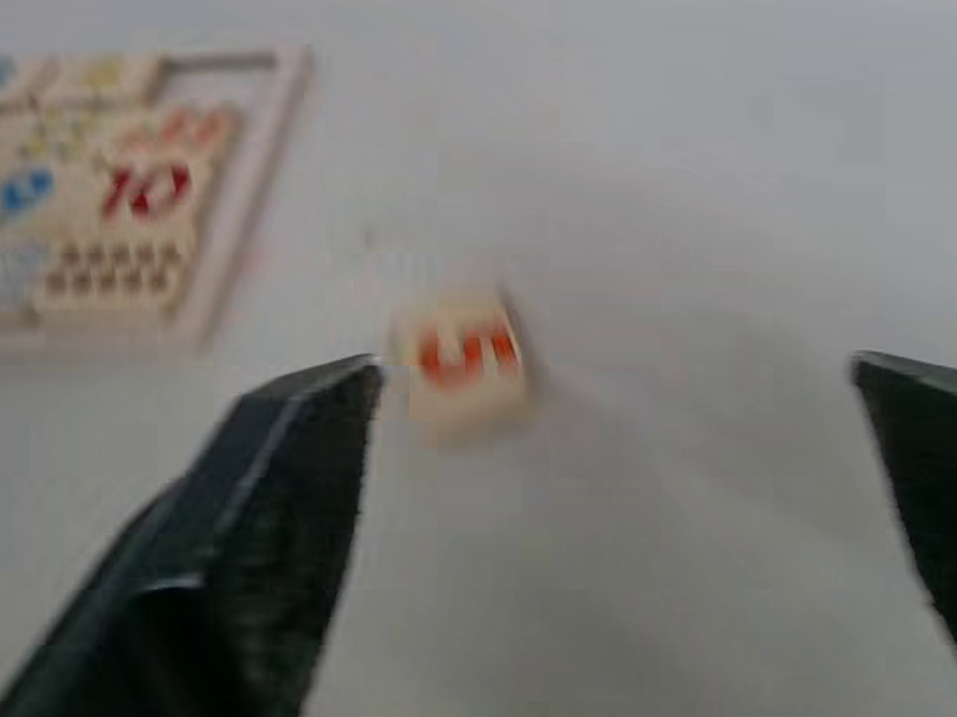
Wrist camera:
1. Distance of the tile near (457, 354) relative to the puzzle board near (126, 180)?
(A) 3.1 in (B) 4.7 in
B
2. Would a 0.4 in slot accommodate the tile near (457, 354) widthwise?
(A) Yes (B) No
B
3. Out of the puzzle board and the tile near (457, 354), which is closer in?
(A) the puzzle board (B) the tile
B
